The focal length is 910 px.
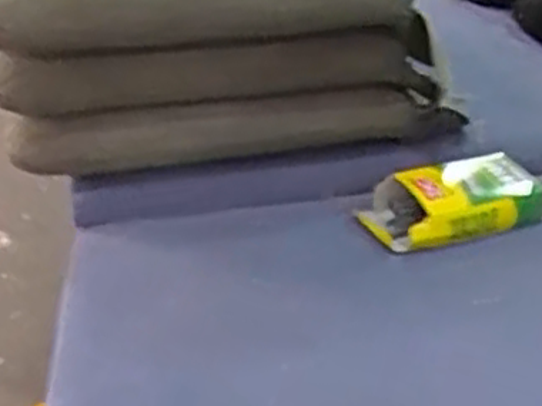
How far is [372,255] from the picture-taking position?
77.8cm

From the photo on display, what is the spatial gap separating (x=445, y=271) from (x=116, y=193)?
0.319m

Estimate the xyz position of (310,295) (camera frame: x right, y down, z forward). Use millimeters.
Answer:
(32, 75, 741)

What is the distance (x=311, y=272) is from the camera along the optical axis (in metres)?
0.763

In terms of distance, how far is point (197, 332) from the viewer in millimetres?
706

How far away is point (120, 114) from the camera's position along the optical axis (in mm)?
860

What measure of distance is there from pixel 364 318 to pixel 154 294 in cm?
17.7

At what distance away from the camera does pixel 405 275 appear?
29.36 inches

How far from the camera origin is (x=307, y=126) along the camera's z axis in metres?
0.880

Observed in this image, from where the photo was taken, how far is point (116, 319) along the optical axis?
0.746 metres

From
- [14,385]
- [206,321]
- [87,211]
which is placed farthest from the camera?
[14,385]

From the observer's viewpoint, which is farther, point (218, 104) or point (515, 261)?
point (218, 104)

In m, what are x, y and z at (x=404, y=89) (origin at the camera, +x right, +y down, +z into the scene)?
(0.134, -0.115, 0.916)

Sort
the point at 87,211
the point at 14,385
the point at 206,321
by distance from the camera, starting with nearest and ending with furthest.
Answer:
the point at 206,321 → the point at 87,211 → the point at 14,385

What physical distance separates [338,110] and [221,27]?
0.137 metres

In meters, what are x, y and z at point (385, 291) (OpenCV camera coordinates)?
(0.092, 0.070, 0.731)

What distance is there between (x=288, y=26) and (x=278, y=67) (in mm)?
40

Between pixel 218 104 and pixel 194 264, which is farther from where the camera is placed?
pixel 218 104

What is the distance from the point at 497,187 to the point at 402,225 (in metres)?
0.099

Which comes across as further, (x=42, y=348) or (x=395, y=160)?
(x=42, y=348)

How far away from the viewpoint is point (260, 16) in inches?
33.73

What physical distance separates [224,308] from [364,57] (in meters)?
0.295

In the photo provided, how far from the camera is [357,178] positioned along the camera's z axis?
862mm
